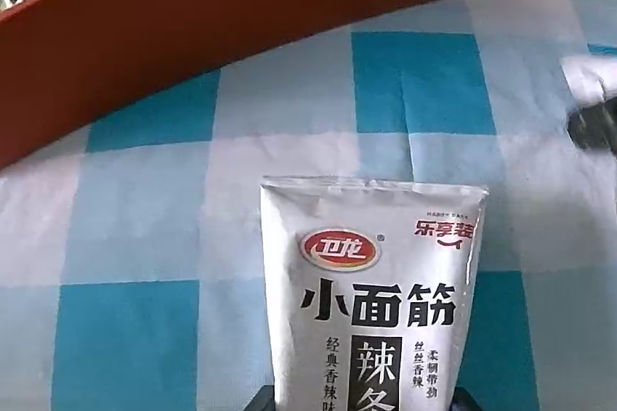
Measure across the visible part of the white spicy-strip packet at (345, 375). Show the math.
True size: about 4.8 cm
Opposite edges: (273, 372), (455, 381)
Size in the image = sqrt((455 - 273)^2 + (381 - 372)^2) = 182 px
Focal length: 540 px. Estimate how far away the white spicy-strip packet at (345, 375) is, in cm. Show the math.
Distance from the camera = focal length * true size / size in the image = 540 * 4.8 / 182 = 14.2 cm
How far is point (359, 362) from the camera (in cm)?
14.2
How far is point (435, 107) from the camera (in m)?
0.20
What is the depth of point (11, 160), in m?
0.19
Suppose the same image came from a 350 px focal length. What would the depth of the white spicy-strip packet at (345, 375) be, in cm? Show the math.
Distance from the camera = focal length * true size / size in the image = 350 * 4.8 / 182 = 9.2 cm
